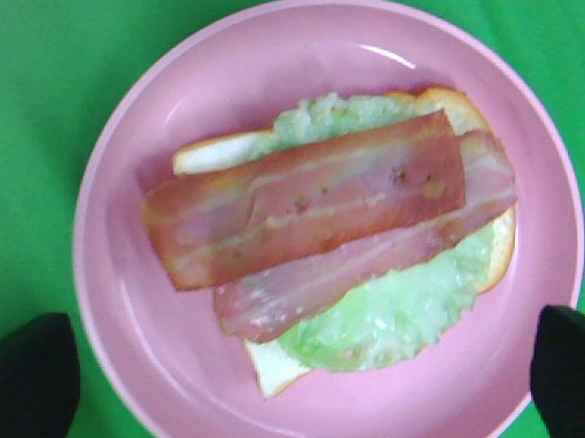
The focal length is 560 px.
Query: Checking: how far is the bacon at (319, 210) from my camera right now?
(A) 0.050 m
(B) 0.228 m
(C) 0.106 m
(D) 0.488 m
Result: (B) 0.228 m
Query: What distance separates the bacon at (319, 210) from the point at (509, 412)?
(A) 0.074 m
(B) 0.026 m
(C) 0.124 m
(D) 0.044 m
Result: (C) 0.124 m
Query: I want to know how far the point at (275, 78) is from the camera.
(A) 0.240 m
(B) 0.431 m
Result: (A) 0.240 m
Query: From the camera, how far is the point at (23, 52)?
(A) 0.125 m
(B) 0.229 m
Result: (B) 0.229 m
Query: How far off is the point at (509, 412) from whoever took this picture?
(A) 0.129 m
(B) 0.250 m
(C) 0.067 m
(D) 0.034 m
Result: (B) 0.250 m
